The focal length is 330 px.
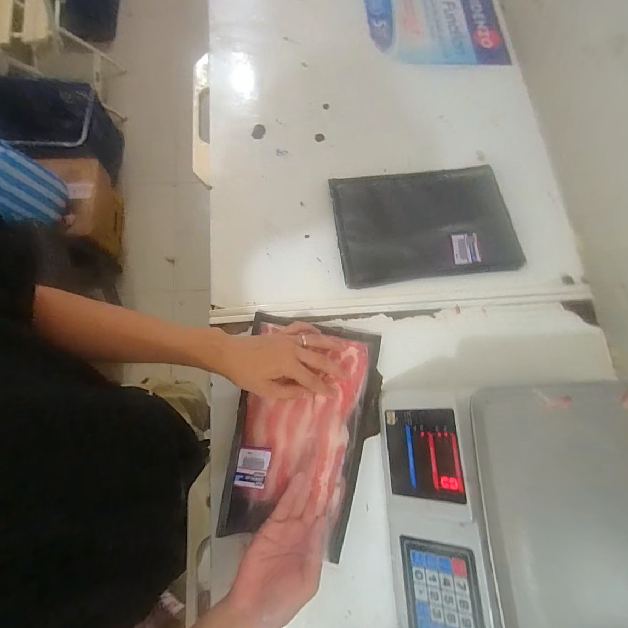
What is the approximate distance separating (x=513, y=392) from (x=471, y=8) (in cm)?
83.9

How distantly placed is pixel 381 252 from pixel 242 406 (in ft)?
1.104

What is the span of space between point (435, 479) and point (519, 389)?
155 mm

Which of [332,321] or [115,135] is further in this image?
[115,135]

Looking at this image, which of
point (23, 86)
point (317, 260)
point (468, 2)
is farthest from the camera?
point (23, 86)

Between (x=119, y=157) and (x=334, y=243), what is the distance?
1803 mm

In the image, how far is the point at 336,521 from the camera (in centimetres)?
41.6

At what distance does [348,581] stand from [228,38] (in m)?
1.002

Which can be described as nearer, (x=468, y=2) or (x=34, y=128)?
(x=468, y=2)

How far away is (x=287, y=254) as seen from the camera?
57.4cm

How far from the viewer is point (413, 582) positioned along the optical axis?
42.3cm

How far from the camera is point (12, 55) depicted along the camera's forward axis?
1.419m

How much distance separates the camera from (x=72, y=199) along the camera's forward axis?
54.70 inches

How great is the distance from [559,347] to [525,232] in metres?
0.209

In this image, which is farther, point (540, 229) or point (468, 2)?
point (468, 2)

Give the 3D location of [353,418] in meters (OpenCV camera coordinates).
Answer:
(0.055, 0.148, 0.473)

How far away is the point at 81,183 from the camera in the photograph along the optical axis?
4.520 feet

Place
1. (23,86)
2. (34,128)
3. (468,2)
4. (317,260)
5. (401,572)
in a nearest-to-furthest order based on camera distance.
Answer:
1. (401,572)
2. (317,260)
3. (468,2)
4. (23,86)
5. (34,128)

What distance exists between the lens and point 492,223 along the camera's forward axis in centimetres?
58.2

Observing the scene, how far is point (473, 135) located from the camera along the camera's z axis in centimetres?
64.4

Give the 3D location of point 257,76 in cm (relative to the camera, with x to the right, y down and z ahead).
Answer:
(-11.2, -47.2, 66.7)

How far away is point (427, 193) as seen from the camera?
1.942 ft

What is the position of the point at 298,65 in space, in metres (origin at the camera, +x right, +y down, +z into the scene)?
(-0.031, -0.500, 0.674)
